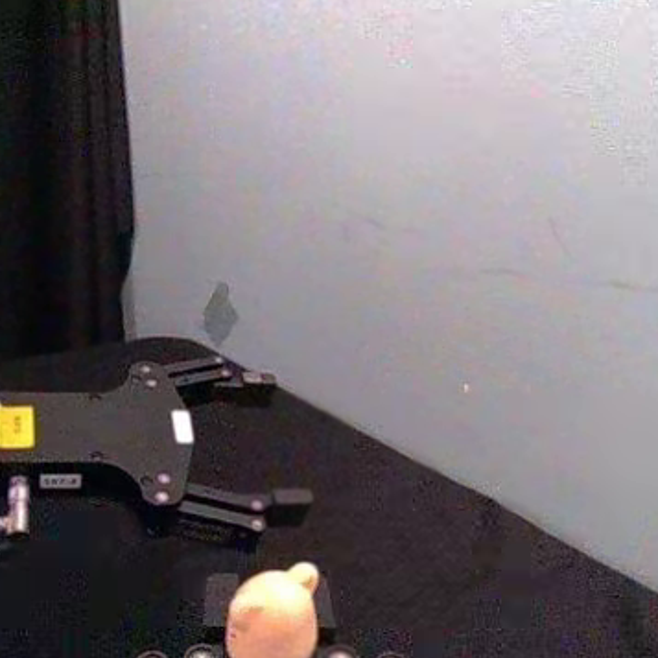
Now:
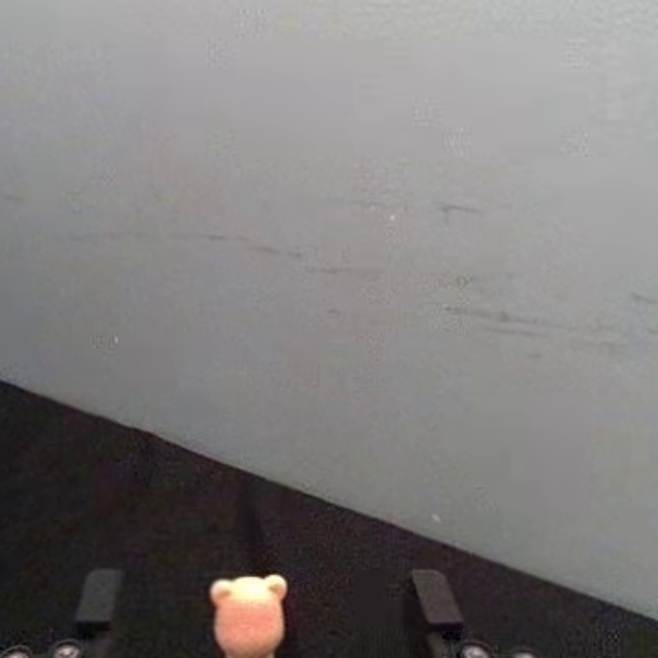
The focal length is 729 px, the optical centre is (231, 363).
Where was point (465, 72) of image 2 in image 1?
out of view
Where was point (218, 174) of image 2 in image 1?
[651, 213]
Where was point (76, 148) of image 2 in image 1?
[459, 171]
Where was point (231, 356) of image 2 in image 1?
[622, 430]
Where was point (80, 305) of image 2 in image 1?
[428, 342]
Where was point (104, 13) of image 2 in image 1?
[527, 21]
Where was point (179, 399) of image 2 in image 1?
[536, 466]
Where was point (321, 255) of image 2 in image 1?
out of view
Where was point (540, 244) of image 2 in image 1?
out of view
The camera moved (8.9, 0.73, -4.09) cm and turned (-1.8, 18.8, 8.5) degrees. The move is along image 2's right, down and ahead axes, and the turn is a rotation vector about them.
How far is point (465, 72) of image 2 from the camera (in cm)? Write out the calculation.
In image 1: out of view, so can't triangulate
Depth by eye ≈ 39.1 cm
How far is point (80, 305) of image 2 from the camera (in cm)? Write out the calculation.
In image 1: (428, 342)
Lens distortion: small
Without the rotation = (428, 342) rotated by (1.8, -18.8, -8.5) degrees = (178, 309)
Parallax in x = 178 - 80 = 98 px
Pixels from centre = 178 - 231 = -53 px
Depth = (focal length · move right - pixels from centre · move ahead) / parallax = (729 · 8.9 - (-53) · (-4.09)) / 98 = (6488.1 - 216.77) / 98 = 6271.33 / 98 = 64.0 cm
